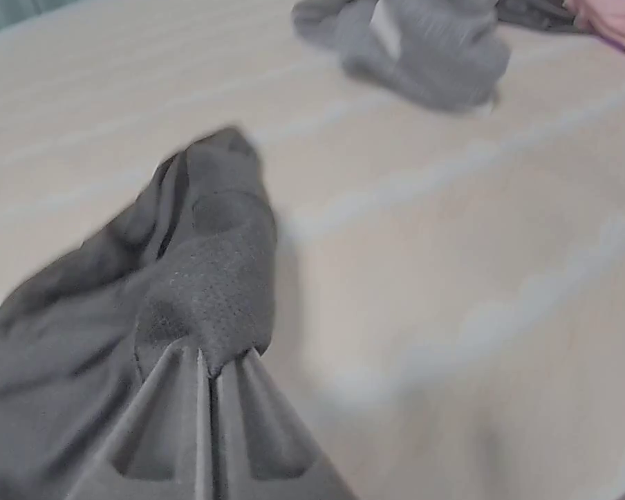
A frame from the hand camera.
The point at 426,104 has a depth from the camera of 0.220 metres.
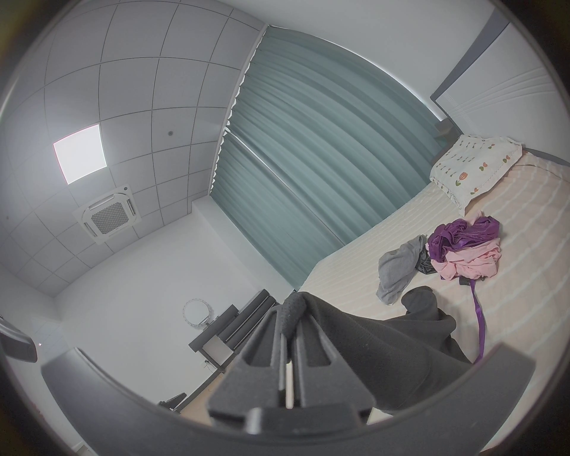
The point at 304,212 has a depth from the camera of 2.089 metres.
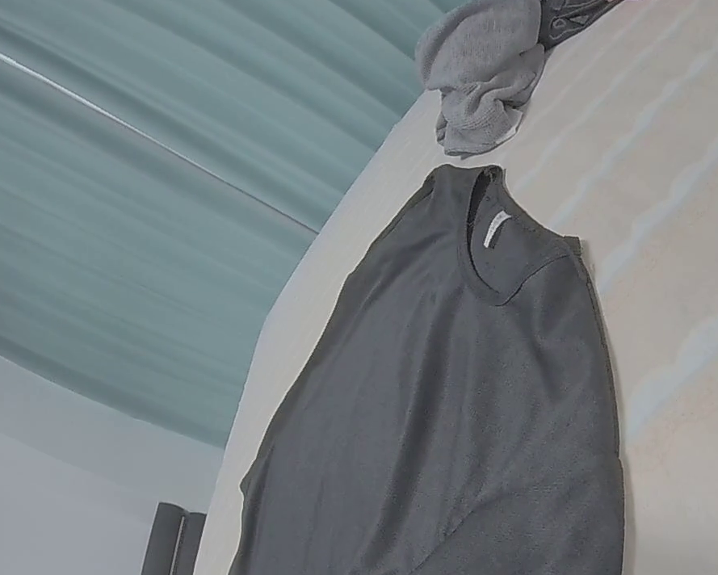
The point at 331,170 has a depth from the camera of 1.747 metres.
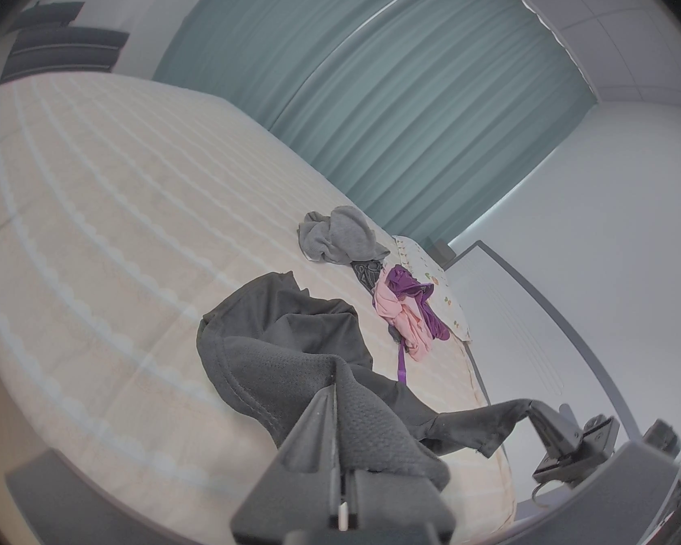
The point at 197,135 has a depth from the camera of 0.482 metres.
